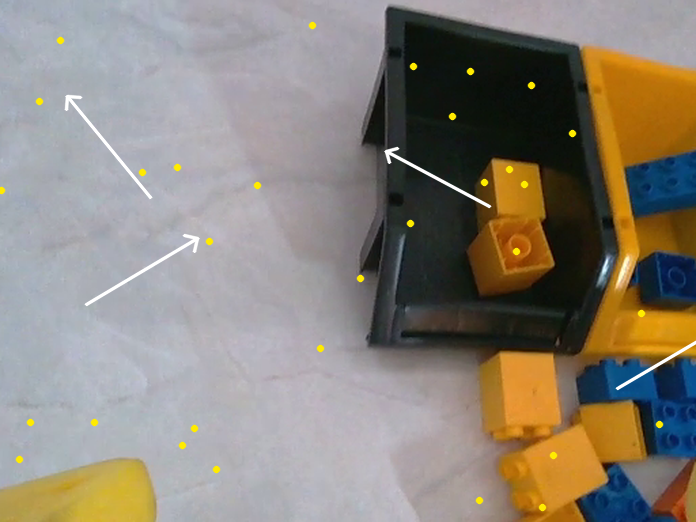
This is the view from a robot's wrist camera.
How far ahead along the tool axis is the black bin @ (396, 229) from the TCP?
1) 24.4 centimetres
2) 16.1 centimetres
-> 2
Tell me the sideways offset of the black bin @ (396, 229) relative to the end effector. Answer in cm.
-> 0.9 centimetres left
